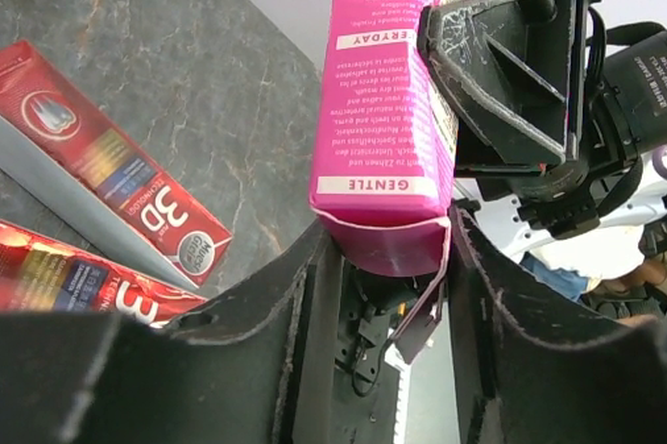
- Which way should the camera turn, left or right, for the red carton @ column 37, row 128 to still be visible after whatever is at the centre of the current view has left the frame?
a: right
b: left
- b: left
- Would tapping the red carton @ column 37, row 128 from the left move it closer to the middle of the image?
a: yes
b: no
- a: yes
